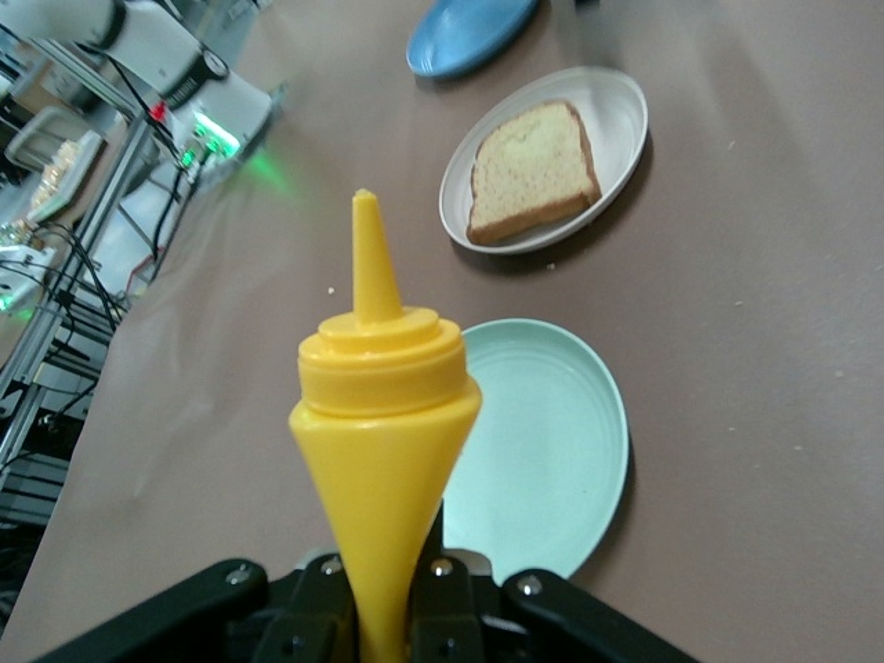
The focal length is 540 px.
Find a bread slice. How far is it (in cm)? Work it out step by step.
Pixel: (532, 169)
Edges: (472, 189), (590, 148)
Apparent size = √((590 − 472)² + (189 − 148)²) = 125 px
Actual size ≈ 10.9 cm
Depth = focal length × actual size / apparent size = 540 × 10.9 / 125 = 47.1 cm
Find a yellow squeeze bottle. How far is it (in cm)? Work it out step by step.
Pixel: (381, 420)
Edges: (295, 406), (457, 453)
Apparent size = √((457 − 295)² + (453 − 406)²) = 169 px
Actual size ≈ 3.5 cm
Depth = focal length × actual size / apparent size = 540 × 3.5 / 169 = 11.2 cm
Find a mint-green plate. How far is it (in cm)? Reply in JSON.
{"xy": [535, 486], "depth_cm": 34.5}
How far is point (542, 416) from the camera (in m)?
0.365
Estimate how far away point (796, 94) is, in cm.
37.8
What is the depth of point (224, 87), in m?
0.922
